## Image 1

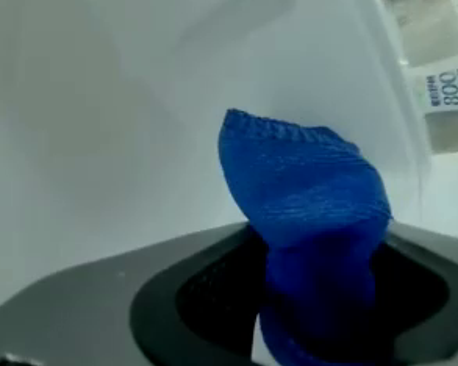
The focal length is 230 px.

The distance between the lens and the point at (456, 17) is 9.3 inches.
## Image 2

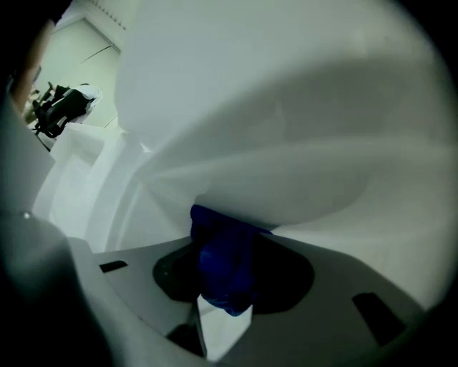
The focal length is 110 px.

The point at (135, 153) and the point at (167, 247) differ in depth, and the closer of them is the point at (167, 247).
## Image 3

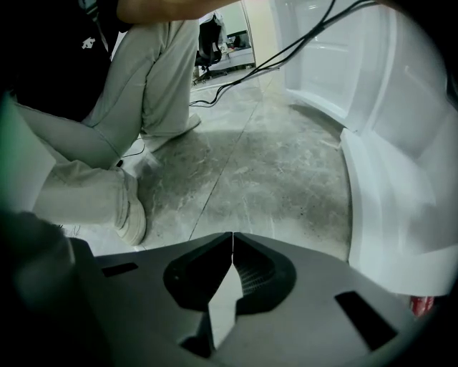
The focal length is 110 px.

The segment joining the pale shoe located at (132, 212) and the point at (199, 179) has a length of 7.8 inches.
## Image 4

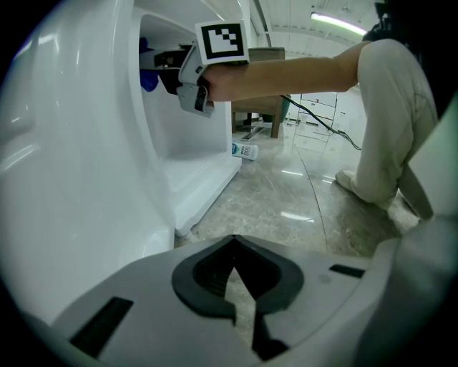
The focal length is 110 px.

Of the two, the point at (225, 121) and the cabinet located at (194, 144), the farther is the cabinet located at (194, 144).
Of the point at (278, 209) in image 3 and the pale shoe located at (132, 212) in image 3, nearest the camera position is the point at (278, 209) in image 3.
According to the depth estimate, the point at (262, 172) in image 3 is 8.7 inches from the camera.
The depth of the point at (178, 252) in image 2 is 2.2 inches.
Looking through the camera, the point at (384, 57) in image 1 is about 2.9 inches away.
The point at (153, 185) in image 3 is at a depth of 11.8 inches.
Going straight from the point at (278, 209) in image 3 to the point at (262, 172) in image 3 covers 3.3 inches.
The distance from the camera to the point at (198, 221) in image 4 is 7.6 inches.
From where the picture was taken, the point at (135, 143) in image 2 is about 3.1 inches away.
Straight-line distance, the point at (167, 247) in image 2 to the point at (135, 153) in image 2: 3.4 inches.
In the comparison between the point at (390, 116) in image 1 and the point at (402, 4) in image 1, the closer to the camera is the point at (390, 116) in image 1.
